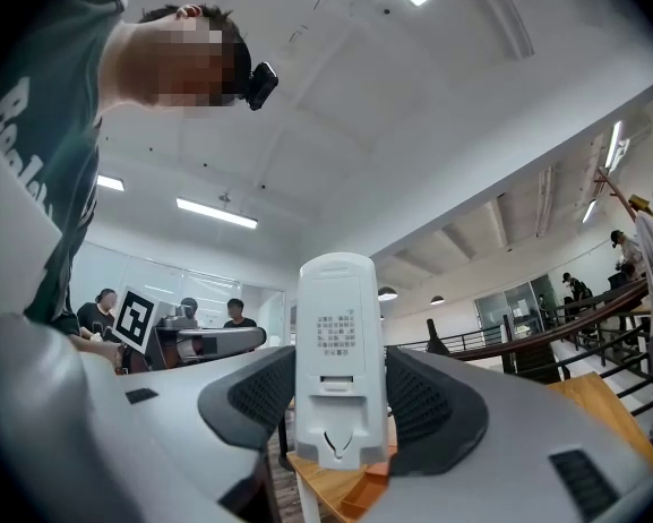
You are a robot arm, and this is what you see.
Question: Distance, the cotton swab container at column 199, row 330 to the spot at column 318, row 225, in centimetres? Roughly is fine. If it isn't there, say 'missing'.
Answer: missing

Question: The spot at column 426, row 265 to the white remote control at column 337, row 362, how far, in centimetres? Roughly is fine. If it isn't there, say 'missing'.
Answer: Roughly 653 cm

